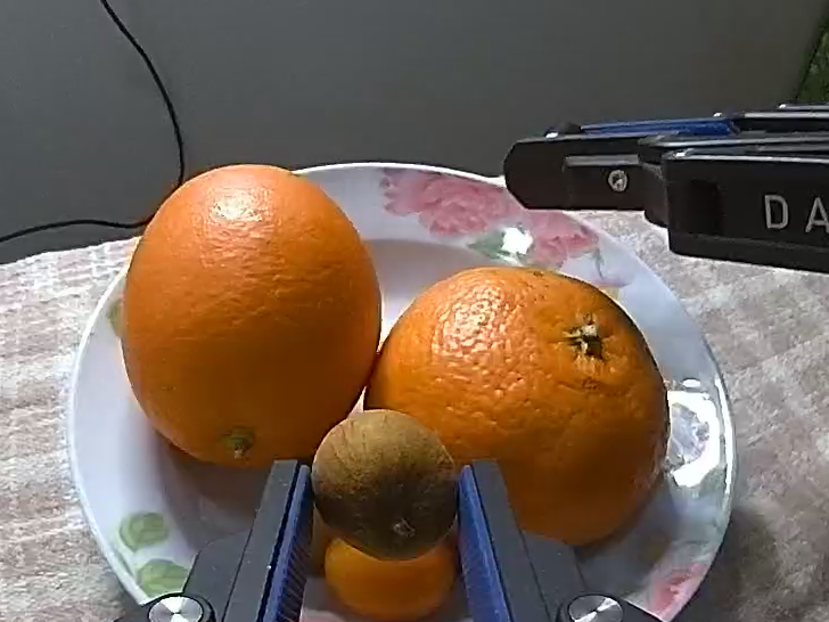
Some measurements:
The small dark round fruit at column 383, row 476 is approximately 2.4 cm in width.
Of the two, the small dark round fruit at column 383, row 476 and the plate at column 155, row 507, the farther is the plate.
